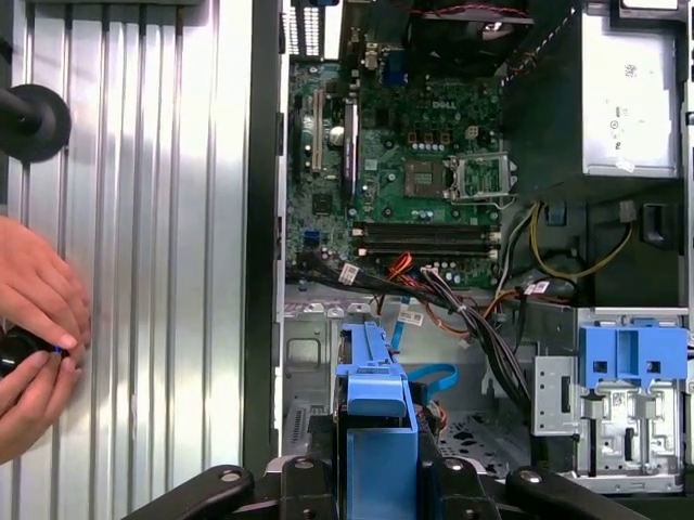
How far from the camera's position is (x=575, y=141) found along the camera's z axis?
1.149ft

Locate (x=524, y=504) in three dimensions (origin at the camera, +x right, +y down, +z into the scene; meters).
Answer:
(0.043, 0.057, 0.101)

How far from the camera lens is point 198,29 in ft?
1.573

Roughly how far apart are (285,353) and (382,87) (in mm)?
310

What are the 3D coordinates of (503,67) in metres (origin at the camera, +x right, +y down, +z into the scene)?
(0.171, -0.212, 0.459)

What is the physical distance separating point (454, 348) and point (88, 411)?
16.02 inches

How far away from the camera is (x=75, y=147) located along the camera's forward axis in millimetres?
467

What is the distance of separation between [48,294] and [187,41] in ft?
1.008

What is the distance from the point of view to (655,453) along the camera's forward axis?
0.333 m

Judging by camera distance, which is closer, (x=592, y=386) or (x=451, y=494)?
(x=451, y=494)

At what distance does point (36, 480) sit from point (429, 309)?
1.498 ft

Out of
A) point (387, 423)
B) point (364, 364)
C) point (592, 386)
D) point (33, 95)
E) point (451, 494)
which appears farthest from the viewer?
point (33, 95)

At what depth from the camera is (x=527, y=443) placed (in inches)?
15.97

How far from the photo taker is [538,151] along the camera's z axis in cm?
40.7

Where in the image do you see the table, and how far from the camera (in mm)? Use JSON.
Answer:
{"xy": [141, 271], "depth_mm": 467}

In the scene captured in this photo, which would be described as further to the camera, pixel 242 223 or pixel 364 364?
pixel 242 223

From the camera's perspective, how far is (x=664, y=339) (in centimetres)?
32.1

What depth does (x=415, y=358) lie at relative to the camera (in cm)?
48.2
